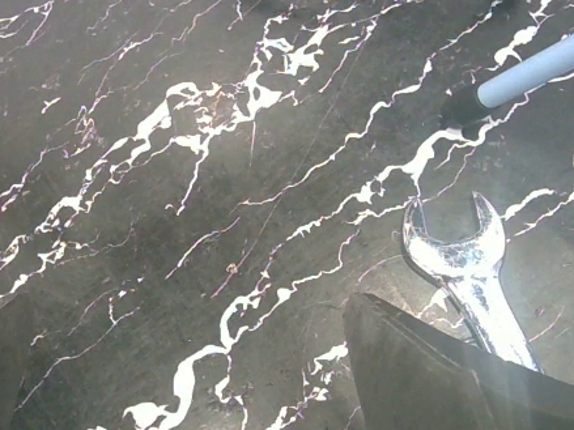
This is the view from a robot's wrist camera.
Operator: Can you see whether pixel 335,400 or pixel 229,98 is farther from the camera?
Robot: pixel 229,98
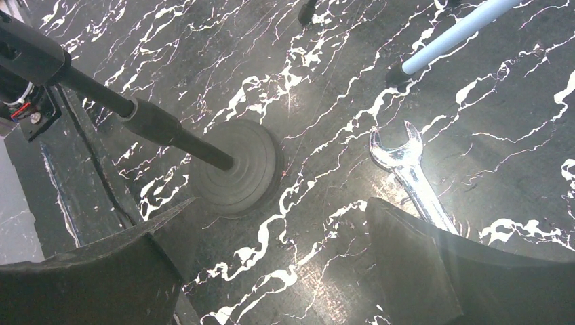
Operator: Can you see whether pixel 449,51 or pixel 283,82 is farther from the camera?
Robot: pixel 283,82
